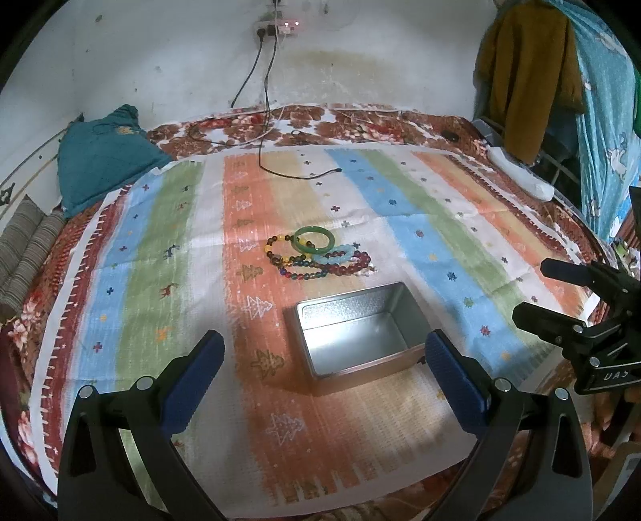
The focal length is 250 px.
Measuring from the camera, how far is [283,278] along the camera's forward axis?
0.370m

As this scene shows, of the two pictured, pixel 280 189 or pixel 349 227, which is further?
pixel 280 189

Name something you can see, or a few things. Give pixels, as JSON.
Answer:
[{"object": "piled bracelets", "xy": [320, 256]}]

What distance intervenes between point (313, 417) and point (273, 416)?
0.144ft

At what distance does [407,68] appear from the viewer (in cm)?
86.5

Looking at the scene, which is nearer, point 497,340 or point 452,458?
point 452,458

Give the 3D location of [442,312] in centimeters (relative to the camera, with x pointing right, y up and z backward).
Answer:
(18.2, -7.3, -34.4)

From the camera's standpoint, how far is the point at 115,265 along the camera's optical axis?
34.3 centimetres

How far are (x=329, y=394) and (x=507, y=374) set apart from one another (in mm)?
266

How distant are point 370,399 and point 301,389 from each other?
81 mm

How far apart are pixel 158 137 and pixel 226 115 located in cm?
29.8

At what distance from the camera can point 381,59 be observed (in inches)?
32.21

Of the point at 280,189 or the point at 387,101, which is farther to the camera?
the point at 387,101

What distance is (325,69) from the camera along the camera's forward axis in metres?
0.820

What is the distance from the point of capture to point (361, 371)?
0.225 m

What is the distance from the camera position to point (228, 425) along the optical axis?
0.211 meters

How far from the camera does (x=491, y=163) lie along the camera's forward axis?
3.001 feet

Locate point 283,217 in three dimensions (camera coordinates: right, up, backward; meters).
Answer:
(-0.081, 0.092, -0.475)
